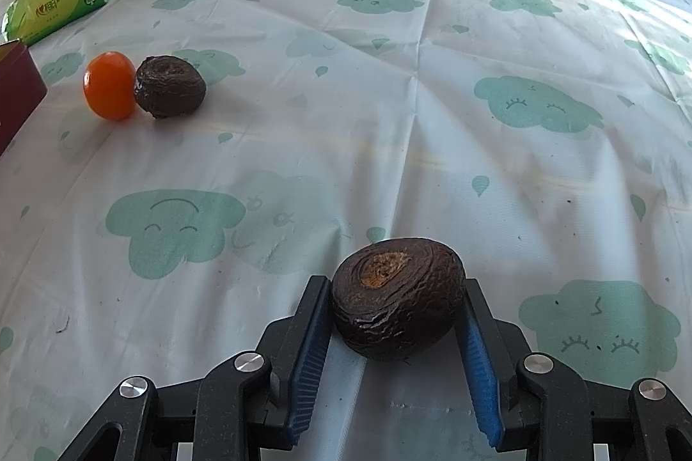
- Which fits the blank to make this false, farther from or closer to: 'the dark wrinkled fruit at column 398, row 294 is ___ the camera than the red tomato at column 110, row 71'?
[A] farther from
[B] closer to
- A
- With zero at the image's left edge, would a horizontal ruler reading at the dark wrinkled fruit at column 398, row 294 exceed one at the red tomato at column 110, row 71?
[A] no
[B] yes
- B
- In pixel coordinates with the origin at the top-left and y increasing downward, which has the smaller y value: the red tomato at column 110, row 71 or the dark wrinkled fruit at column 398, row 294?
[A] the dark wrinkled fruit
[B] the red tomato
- B
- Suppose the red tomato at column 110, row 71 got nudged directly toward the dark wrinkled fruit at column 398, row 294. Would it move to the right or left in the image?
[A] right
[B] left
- A
